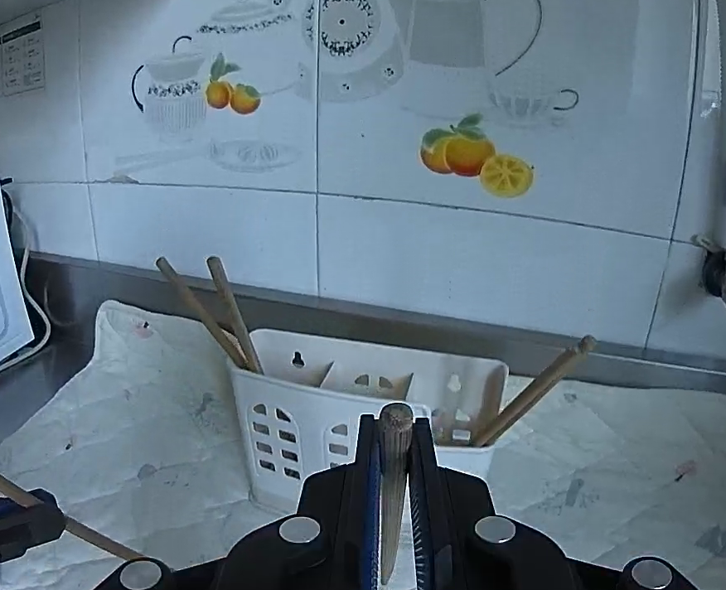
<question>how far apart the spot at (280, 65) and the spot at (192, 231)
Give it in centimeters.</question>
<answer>21.3 cm.</answer>
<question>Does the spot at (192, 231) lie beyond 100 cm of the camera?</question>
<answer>No.</answer>
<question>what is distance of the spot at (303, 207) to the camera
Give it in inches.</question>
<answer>19.5 in.</answer>
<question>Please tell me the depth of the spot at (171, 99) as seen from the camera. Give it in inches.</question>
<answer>19.5 in.</answer>
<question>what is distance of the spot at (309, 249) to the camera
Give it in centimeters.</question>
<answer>51.2 cm.</answer>
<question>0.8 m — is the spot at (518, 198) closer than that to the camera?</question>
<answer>Yes.</answer>
